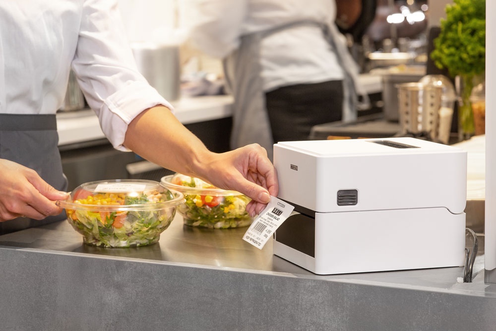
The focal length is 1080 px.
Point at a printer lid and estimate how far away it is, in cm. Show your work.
Position in the image: (366, 147)
Opposite edges: (276, 144), (460, 149)
Apparent size = √((460 − 276)² + (149 − 144)²) = 184 px
Real size ≈ 23.0 cm
Distance = focal length × real size / apparent size = 1080 × 23.0 / 184 = 135.0 cm
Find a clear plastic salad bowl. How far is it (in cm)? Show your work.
Position in the image: (121, 211)
Opposite edges: (67, 213), (183, 201)
Apparent size = √((183 − 67)² + (213 − 201)²) = 117 px
Real size ≈ 15.8 cm
Distance = focal length × real size / apparent size = 1080 × 15.8 / 117 = 145.8 cm
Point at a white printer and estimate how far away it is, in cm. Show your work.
Position in the image: (371, 204)
Opposite edges: (278, 197), (464, 206)
Apparent size = √((464 − 278)² + (206 − 197)²) = 186 px
Real size ≈ 22.8 cm
Distance = focal length × real size / apparent size = 1080 × 22.8 / 186 = 132.4 cm
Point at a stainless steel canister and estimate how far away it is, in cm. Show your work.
Position in the image: (419, 109)
Opposite edges: (414, 83), (426, 138)
Apparent size = √((426 − 414)² + (138 − 83)²) = 56 px
Real size ≈ 12.9 cm
Distance = focal length × real size / apparent size = 1080 × 12.9 / 56 = 248.8 cm
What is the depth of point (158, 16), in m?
3.526
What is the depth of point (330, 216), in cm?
131.0
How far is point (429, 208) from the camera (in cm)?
133.6
